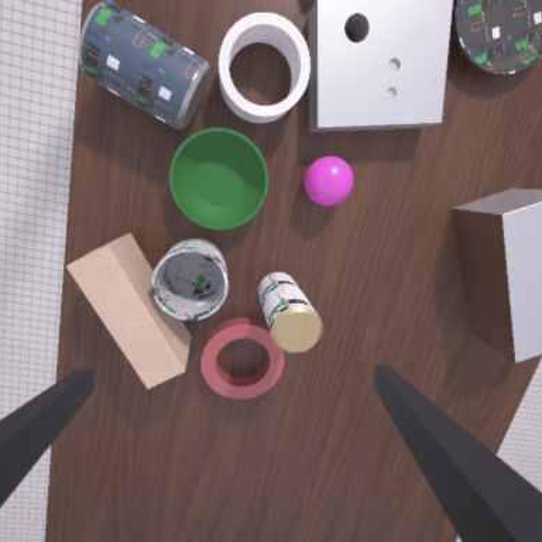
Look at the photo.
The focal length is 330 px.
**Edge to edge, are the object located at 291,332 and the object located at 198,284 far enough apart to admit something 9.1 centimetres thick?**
no

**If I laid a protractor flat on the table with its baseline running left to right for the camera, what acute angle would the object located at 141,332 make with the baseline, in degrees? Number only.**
66

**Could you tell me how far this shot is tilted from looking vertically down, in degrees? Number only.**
18

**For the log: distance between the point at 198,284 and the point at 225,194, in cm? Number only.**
12.4

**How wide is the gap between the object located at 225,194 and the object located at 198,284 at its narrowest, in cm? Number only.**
2.0

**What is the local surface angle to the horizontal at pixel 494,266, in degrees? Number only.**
90

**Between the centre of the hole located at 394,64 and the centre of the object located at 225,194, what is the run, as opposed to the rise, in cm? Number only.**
23.0

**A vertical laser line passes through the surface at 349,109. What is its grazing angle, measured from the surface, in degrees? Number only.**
90

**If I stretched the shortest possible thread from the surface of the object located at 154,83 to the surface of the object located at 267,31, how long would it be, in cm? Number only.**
0.9

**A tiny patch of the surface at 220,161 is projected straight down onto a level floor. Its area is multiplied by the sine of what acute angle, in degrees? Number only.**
89

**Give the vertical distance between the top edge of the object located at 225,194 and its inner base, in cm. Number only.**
3.0

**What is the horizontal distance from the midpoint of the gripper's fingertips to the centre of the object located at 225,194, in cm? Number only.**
6.8

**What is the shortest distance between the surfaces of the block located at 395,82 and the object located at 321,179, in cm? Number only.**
3.1

